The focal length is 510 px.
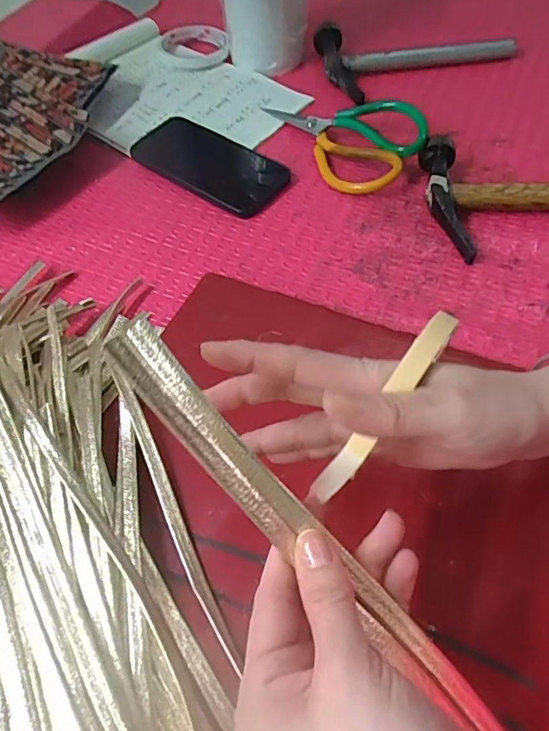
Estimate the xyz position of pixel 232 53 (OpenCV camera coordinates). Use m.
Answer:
(-0.051, -0.383, 0.625)

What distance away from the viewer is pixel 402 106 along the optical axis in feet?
1.61

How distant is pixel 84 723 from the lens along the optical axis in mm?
228

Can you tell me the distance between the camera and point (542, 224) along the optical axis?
0.45m

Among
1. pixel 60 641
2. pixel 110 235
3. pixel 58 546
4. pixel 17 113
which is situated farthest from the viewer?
pixel 17 113

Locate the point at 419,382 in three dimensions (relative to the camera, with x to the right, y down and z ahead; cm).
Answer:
(5.7, 0.7, 20.1)

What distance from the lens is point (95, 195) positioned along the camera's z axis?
517 mm

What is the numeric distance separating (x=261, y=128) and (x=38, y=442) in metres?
0.41

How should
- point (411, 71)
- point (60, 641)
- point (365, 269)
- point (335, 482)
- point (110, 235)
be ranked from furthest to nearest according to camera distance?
point (411, 71) > point (110, 235) > point (365, 269) > point (60, 641) > point (335, 482)

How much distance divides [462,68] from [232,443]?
58.6 cm

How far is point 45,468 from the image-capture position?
297mm

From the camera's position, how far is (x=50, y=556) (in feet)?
0.89

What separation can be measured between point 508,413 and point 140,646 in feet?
0.68

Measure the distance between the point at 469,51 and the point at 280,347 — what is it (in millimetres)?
548

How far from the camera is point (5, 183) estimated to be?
47.3 centimetres

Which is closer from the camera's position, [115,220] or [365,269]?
[365,269]

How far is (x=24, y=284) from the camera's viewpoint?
44.0cm

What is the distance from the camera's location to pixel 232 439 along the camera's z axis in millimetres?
197

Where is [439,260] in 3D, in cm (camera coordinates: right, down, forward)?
(14.0, -8.9, 43.2)

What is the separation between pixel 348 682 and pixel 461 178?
47.1 centimetres

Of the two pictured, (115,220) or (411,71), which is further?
(411,71)

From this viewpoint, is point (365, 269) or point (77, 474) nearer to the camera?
point (77, 474)

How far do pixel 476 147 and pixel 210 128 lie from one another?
10.93 inches
